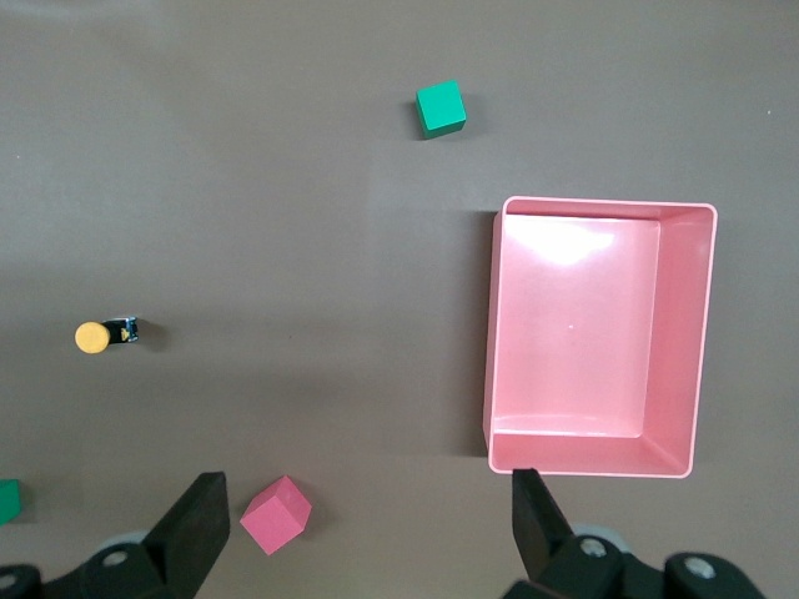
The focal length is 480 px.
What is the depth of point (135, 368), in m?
0.654
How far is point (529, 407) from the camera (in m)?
0.660
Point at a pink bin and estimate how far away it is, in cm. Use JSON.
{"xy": [601, 281], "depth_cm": 64.1}
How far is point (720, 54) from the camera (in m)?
0.607
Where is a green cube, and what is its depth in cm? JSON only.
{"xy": [440, 102], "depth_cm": 57.0}
